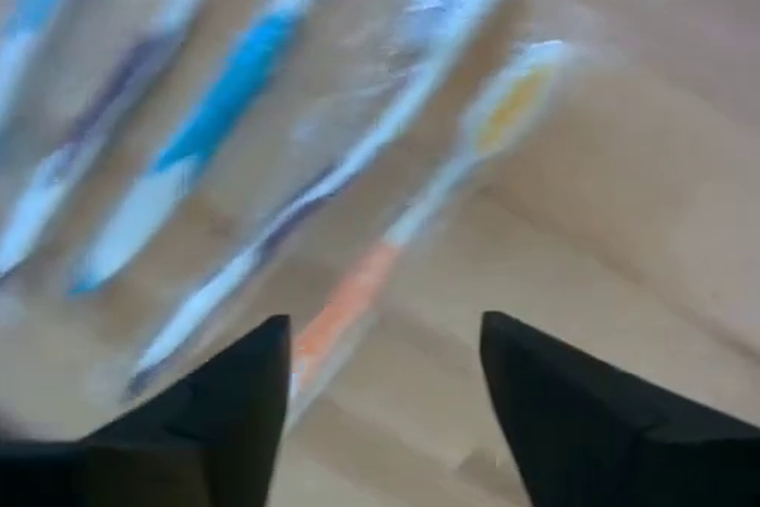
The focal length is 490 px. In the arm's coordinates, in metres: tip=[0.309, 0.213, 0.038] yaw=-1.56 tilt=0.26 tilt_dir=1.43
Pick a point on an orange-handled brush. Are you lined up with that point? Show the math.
Orange-handled brush: at (368, 290)
Going straight down, the gripper lands at: (423, 264)
Offset right in the picture ≈ -0.017 m
Offset up in the picture ≈ -0.010 m
Picture right, in the arm's axes = (cos(yaw), sin(yaw)) = (cos(-1.56), sin(-1.56)) = (0.011, -1.000)
Picture up, in the arm's axes = (-sin(yaw), cos(yaw)) = (1.000, 0.011)
Move = offset right × picture right + offset up × picture up = -0.017 × (0.011, -1.000) + (-0.010) × (1.000, 0.011) = (-0.010, 0.017) m
Goal = tip + move = (0.309, 0.213) + (-0.010, 0.017) = (0.299, 0.230) m
Length of the move = √((-0.010)² + 0.017²) = 0.01972 m
Lined up (within 0.02 m)? 0.01972 < 0.02, so yes
